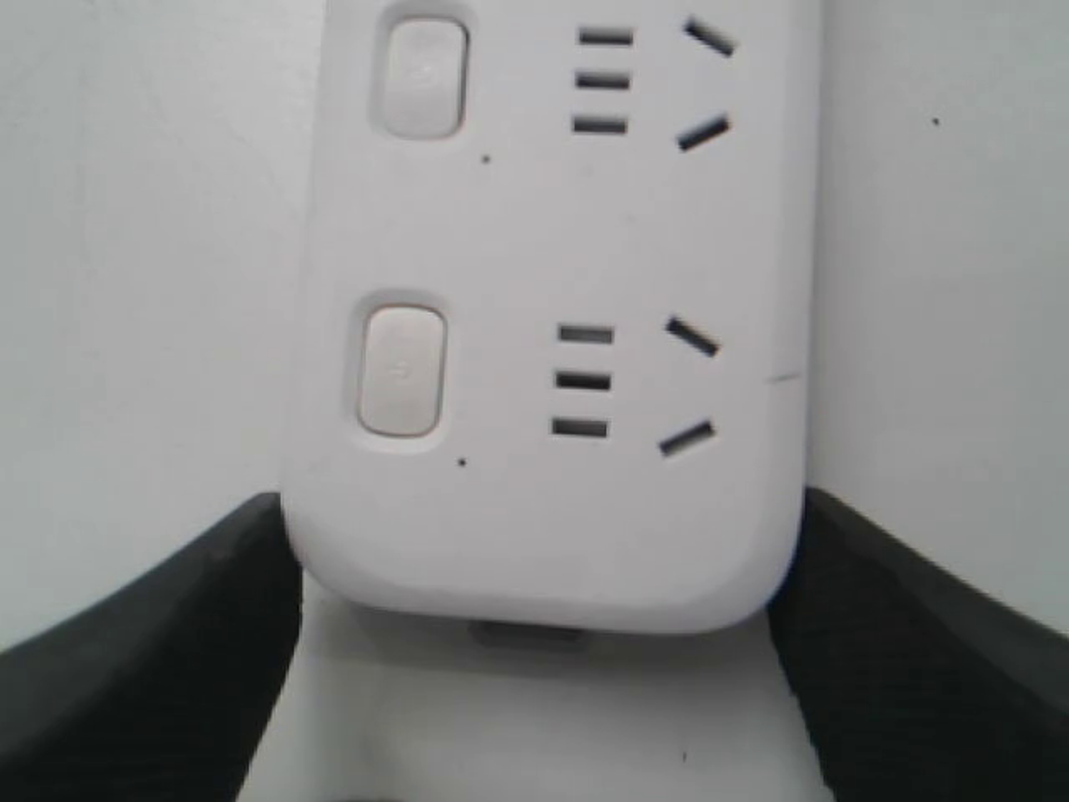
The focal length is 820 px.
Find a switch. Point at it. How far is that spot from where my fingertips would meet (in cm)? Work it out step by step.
Where the fingertips would meet: at (542, 582), depth ~ 12.0 cm
Switch: at (428, 49), depth ~ 11.8 cm
Forward = object depth - fingertip depth = 11.8 - 12.0 = -0.2 cm
Right of the fingertips ~ -1.6 cm
Down from the fingertips ~ -7.7 cm
Straight-line distance = sqrt(forward**2 + right**2 + down**2) = sqrt((-0.2)**2 + (-1.6)**2 + (-7.7)**2) = 7.9 cm
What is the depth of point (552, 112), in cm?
11.5
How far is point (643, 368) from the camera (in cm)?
11.0
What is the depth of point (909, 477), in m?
0.136
